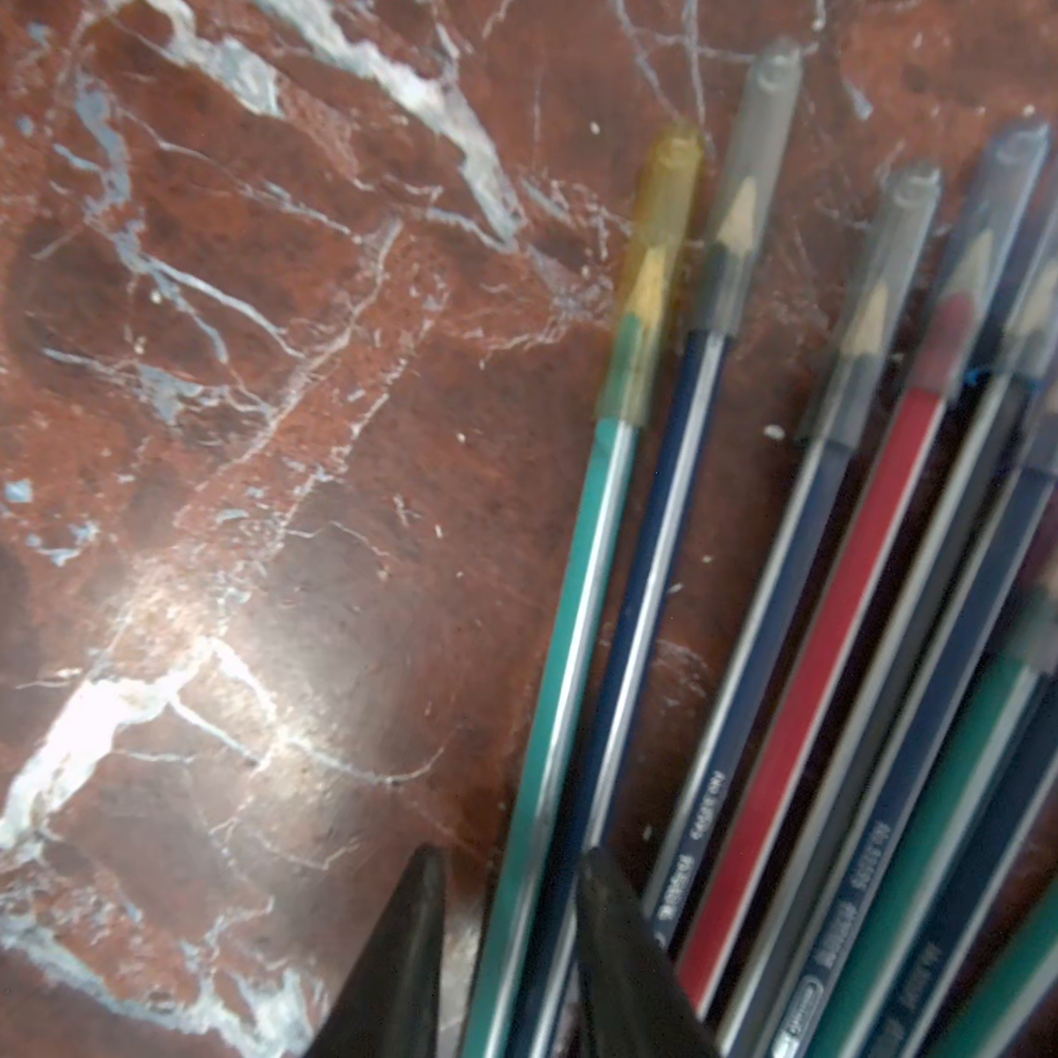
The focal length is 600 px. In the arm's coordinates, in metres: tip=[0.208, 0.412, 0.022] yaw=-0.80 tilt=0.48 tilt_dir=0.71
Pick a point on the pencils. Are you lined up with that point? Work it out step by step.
Pencils: pixel (841, 643)
Where the gripper would land: (511, 854)
Offset right in the picture: about 0.056 m
Offset up in the picture: about 0.033 m
Picture right, in the arm's axes = (cos(yaw), sin(yaw)) = (cos(-0.80), sin(-0.80)) = (0.697, -0.717)
Picture up, in the arm's axes = (-sin(yaw), cos(yaw)) = (0.717, 0.697)
Move = offset right * picture right + offset up * picture up = 0.056 * (0.697, -0.717) + 0.033 * (0.717, 0.697) = (0.063, -0.017) m
New position = tip + move = (0.208, 0.412) + (0.063, -0.017) = (0.271, 0.395) m
Length of the move = sqrt(0.063^2 + (-0.017)^2) = 0.065 m
Lined up (within 0.02 m)? 0.065 >= 0.02, so no
